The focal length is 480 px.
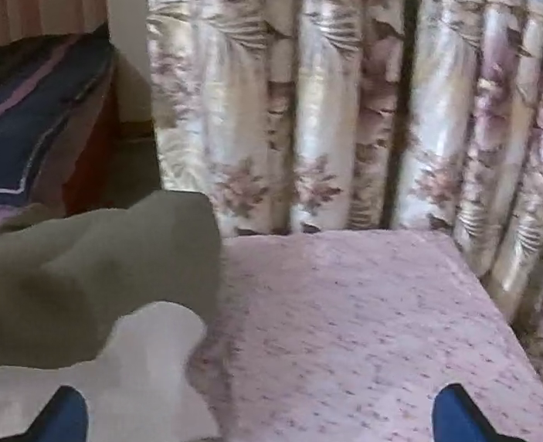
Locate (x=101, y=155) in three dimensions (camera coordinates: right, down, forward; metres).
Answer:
(-0.747, -0.296, 1.999)

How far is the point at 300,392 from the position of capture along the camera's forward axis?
0.295m

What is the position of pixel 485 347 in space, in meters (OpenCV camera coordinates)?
(0.164, 0.094, 0.328)

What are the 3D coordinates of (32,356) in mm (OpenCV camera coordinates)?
(-160, 89, 280)

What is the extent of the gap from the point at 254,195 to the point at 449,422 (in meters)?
0.345

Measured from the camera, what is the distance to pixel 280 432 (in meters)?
0.268

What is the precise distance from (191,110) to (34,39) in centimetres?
284.3

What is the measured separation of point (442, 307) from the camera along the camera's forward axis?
0.365 metres

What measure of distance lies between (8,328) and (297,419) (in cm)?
20.6

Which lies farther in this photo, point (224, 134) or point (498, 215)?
point (498, 215)

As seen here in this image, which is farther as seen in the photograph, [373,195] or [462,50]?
[373,195]

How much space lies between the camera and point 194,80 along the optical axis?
0.446m

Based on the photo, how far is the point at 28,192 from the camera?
3.689ft

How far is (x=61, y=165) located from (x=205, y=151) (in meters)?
1.128

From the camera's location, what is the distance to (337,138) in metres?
0.412

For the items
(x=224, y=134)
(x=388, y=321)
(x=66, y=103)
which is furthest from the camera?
(x=66, y=103)

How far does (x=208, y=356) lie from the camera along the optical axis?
0.320 meters

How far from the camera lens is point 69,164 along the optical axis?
58.25 inches

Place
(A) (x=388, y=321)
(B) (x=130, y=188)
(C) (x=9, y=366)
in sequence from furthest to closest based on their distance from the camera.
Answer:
(B) (x=130, y=188) → (A) (x=388, y=321) → (C) (x=9, y=366)

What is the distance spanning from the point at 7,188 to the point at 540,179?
118.6 cm

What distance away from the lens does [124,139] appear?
247.8 cm

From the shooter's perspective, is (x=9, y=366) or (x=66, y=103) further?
(x=66, y=103)

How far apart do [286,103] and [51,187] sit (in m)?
1.081
